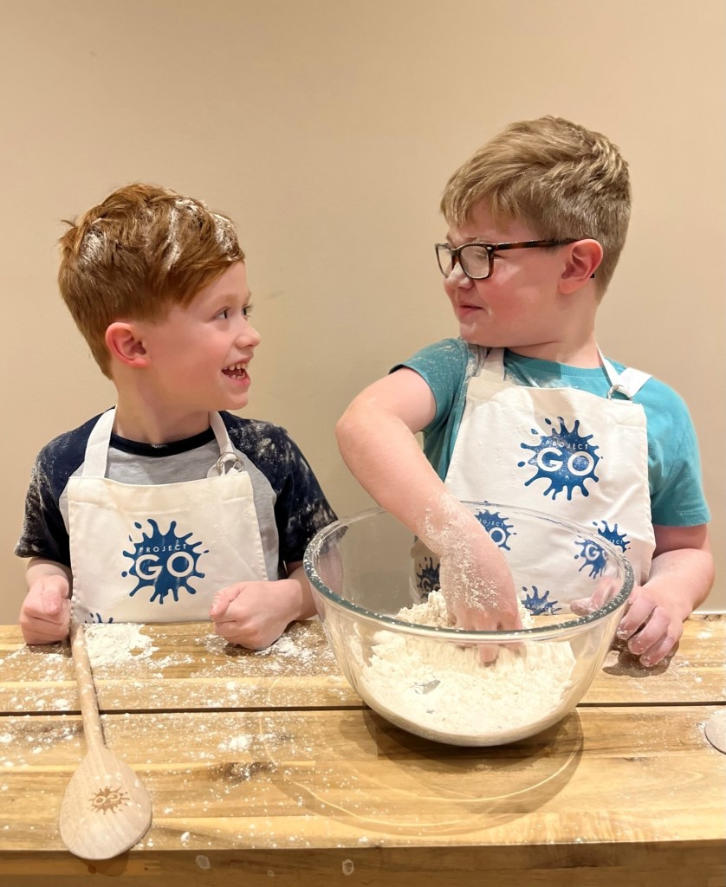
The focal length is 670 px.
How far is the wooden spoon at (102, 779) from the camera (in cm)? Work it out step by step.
Opposite edges: (80, 624), (80, 859)
Physical size across the line of sight ≈ 20.0 cm
Size in pixels = 859 - 624 = 235 px
Distance from the camera = focal length · physical size / size in pixels = 670 · 20.0 / 235 = 57.0 cm
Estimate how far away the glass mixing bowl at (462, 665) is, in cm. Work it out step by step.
Opposite edges: (305, 574), (634, 576)
Physical size across the line of sight ≈ 31.1 cm
Size in pixels = √((634 - 305)² + (576 - 574)²) = 329 px
Distance from the camera = focal length · physical size / size in pixels = 670 · 31.1 / 329 = 63.3 cm
